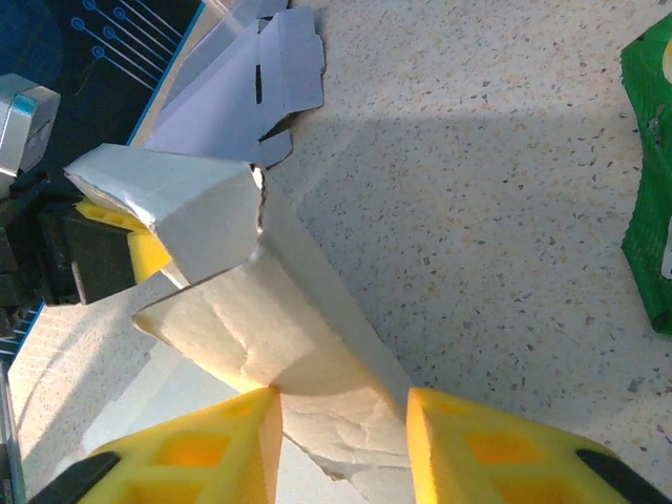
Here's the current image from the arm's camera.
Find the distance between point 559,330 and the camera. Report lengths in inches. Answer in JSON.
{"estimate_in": 6.1}
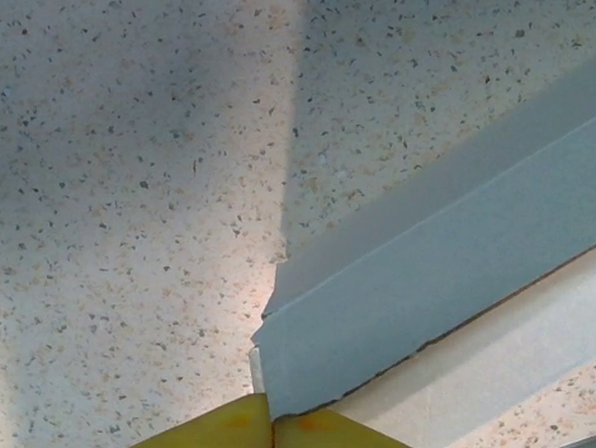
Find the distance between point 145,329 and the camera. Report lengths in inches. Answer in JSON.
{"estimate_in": 9.1}
